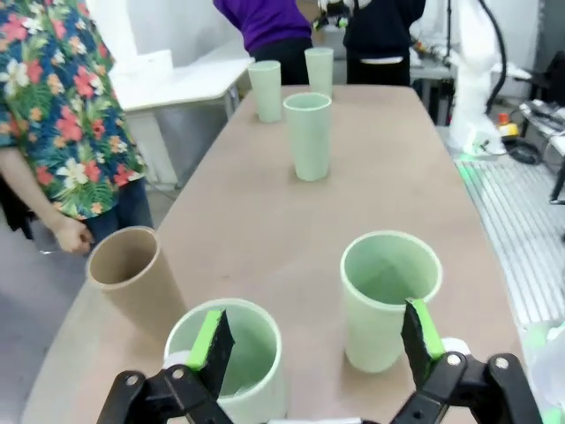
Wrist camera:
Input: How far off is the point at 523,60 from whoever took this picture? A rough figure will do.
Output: 2.86 metres.
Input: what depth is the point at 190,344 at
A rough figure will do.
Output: 0.24 metres.
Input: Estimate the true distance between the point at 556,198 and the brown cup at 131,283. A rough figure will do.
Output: 0.85 metres.
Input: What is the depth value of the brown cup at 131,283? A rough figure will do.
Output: 0.27 metres.
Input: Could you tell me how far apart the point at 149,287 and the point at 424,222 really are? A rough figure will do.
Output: 0.45 metres.
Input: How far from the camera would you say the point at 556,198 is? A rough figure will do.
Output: 0.56 metres.
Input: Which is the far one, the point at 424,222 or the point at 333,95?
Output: The point at 333,95.
